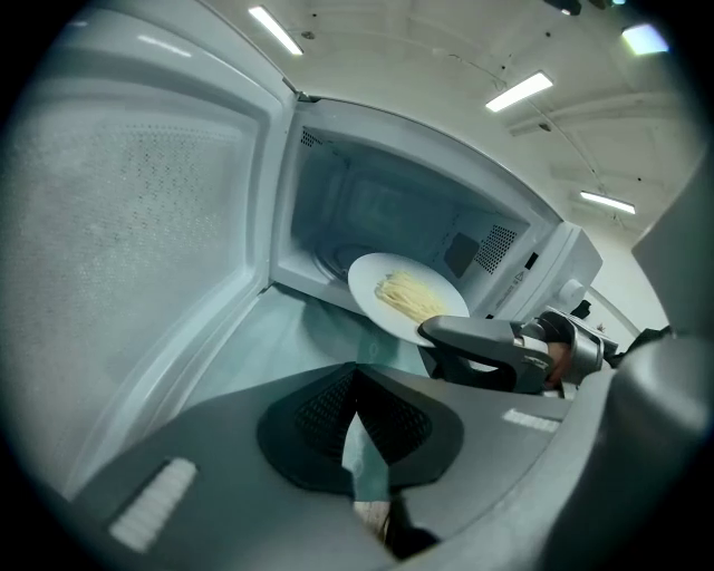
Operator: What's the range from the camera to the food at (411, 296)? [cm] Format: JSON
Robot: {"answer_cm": 17.4}
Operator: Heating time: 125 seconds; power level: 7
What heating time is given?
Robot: 125 seconds
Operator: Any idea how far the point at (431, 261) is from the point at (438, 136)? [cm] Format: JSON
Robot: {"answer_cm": 31.2}
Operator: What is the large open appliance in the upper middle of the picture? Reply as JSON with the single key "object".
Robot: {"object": "microwave"}
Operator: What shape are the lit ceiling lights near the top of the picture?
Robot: They are long, narrow rectangles.
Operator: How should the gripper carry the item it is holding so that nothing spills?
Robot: Hold it firmly by the rim and keep it level while moving it slowly.
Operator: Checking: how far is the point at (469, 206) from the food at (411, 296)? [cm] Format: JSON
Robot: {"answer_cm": 24.1}
